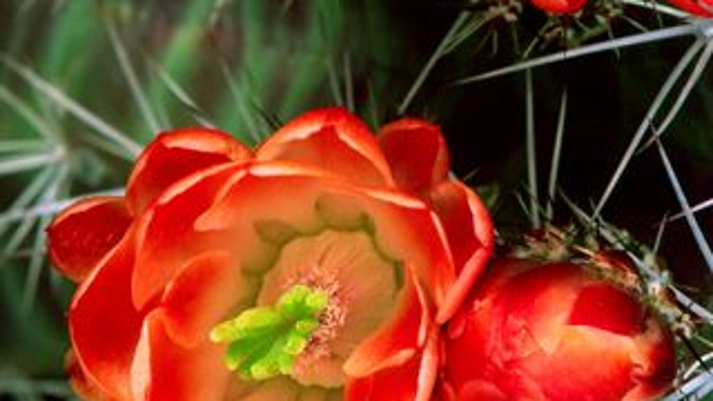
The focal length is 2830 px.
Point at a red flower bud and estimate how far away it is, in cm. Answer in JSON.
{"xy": [553, 362], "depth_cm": 27.7}
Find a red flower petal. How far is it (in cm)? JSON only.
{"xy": [444, 199], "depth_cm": 28.6}
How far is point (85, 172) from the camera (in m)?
0.365
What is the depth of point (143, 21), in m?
0.356
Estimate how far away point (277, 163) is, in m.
0.273
